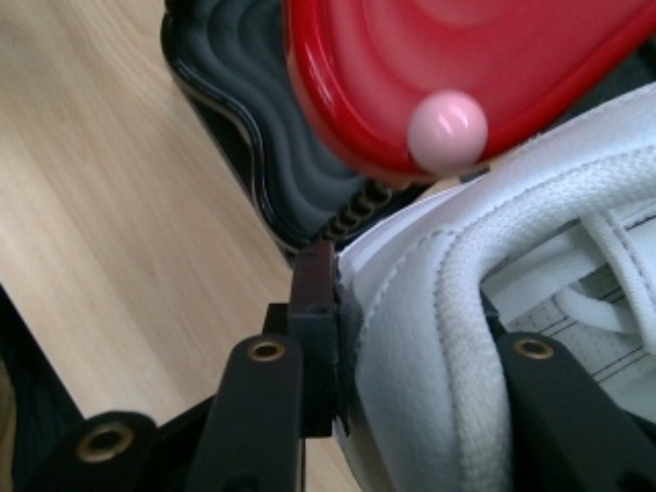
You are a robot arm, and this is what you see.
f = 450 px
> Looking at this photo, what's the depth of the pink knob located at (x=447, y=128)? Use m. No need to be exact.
Maybe 0.17 metres.
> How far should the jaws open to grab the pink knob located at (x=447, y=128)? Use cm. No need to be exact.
That'd be about 3 centimetres.
